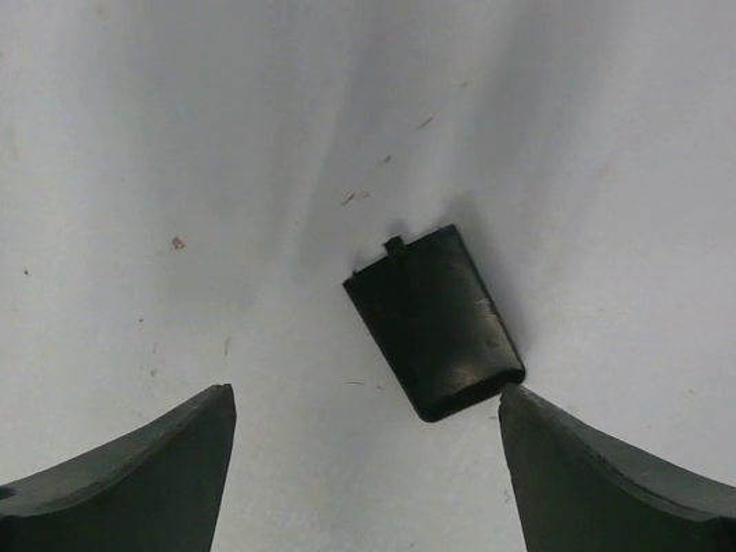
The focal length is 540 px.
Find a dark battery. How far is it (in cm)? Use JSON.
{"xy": [423, 302], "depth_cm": 16.8}
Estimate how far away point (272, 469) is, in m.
0.20
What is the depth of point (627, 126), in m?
0.15
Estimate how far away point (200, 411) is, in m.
0.12
